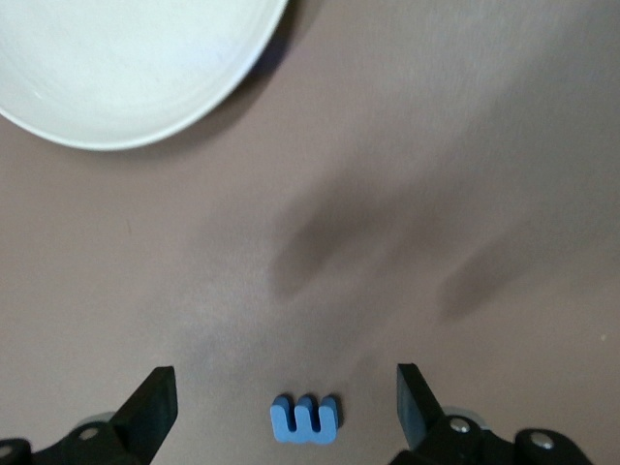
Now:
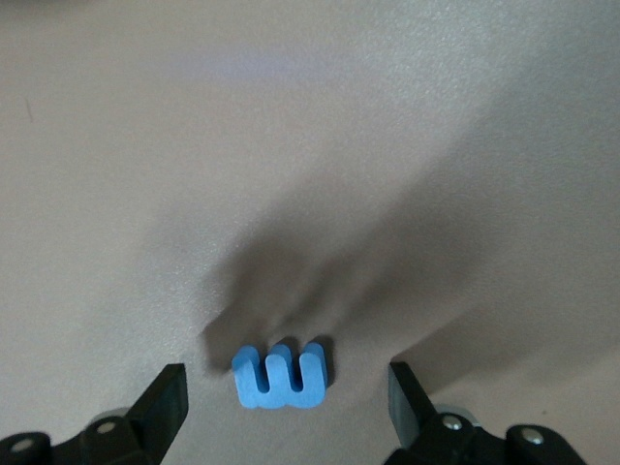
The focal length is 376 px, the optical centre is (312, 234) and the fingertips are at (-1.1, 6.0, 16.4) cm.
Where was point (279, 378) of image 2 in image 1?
[303, 421]
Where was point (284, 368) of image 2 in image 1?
[307, 415]
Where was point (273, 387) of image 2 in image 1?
[299, 428]
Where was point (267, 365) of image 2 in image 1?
[295, 412]
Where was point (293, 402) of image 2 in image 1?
[313, 439]
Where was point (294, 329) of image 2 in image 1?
[315, 387]
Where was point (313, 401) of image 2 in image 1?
[327, 439]
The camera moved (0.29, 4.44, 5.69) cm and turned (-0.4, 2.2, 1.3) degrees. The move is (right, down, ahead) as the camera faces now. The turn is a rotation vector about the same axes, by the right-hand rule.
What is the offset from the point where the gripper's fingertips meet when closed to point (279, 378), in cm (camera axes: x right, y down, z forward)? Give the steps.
In image 1: (303, 421)
Lens distortion: small
With the camera's turn undone = (303, 421) rotated by (0.4, -2.2, -1.3) degrees = (293, 418)
Shift in y = 418 - 378 = 40 px
Pixels from centre = 418 - 234 = 184 px
Depth = (focal length * move down - pixels from centre * move ahead) / shift = (376 * 4.44 - 184 * 5.69) / 40 = (1669.44 - 1046.96) / 40 = 622.48 / 40 = 15.6 cm
Right of the camera = (x - centre x) * depth / focal length = (279 - 312) * 15.6 / 376 = -1.4 cm
Down from the camera = (y - centre y) * depth / focal length = (378 - 234) * 15.6 / 376 = 6.0 cm
From the fingertips = (right, down, depth) - fingertips = (-1.4, 6.0, 15.6) - (-1.1, 6.0, 16.4) = (-0.3, 0.0, -0.8) cm
Would closing now pinch that exact spot? yes
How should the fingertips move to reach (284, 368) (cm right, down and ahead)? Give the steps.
In image 1: (307, 415)
Lens distortion: small
With the camera's turn undone = (307, 415) rotated by (0.4, -2.2, -1.3) degrees = (297, 412)
Shift in y = 412 - 368 = 44 px
Pixels from centre = 412 - 234 = 178 px
Depth = (focal length * move down - pixels from centre * move ahead) / shift = (376 * 4.44 - 178 * 5.69) / 44 = (1669.44 - 1012.82) / 44 = 656.62 / 44 = 14.9 cm
Right of the camera = (x - centre x) * depth / focal length = (284 - 312) * 14.9 / 376 = -1.1 cm
Down from the camera = (y - centre y) * depth / focal length = (368 - 234) * 14.9 / 376 = 5.3 cm
From the fingertips = (right, down, depth) - fingertips = (-1.1, 5.3, 14.9) - (-1.1, 6.0, 16.4) = (0.0, -0.7, -1.5) cm
Would closing now pinch that exact spot? yes
